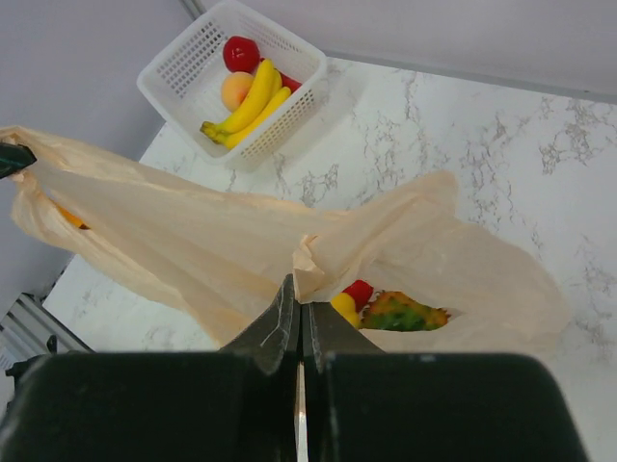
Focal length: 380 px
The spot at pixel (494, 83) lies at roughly 24.2 in from the camera.
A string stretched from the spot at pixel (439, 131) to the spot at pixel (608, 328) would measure 14.0 in.
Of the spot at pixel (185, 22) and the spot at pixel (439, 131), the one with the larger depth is the spot at pixel (185, 22).
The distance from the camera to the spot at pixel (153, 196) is 10.5 in.
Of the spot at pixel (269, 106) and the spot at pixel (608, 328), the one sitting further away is the spot at pixel (269, 106).
